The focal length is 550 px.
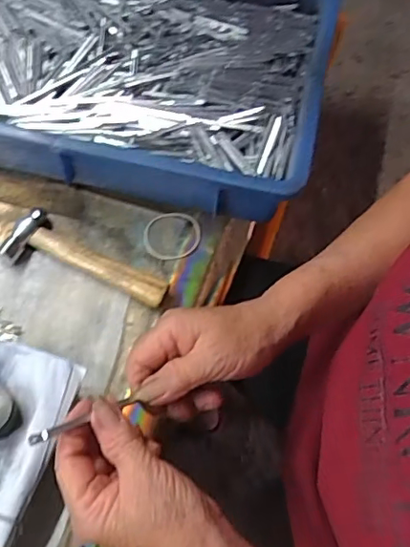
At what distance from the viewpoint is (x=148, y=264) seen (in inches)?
19.53

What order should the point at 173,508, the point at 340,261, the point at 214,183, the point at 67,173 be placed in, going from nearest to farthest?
1. the point at 173,508
2. the point at 340,261
3. the point at 214,183
4. the point at 67,173

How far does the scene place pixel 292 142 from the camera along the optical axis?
517 mm

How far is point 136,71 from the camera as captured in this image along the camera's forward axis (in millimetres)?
552

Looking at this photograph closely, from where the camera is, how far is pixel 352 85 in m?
1.222

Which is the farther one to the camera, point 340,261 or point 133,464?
point 340,261

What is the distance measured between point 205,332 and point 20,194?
0.905 ft

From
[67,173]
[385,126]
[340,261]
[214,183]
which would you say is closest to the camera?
[340,261]

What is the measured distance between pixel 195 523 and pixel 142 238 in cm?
28.2

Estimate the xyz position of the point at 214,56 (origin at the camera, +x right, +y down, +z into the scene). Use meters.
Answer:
(0.008, -0.215, 0.548)

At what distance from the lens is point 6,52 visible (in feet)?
1.892

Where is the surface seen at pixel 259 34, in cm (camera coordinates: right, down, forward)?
(5.3, -24.1, 56.4)

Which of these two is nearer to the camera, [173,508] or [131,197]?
[173,508]

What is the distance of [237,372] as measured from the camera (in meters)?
0.348

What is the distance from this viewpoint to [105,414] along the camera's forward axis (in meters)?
0.321

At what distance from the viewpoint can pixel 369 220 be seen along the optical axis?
409mm

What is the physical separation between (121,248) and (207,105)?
161mm

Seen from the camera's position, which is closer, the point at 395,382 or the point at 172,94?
the point at 395,382

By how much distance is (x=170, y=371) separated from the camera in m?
0.342

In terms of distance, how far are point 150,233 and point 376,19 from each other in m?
1.062

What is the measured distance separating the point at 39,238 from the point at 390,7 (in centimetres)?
117.9

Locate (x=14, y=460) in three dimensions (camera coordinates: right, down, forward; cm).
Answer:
(-13.4, 13.2, 37.1)

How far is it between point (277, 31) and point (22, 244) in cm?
33.4
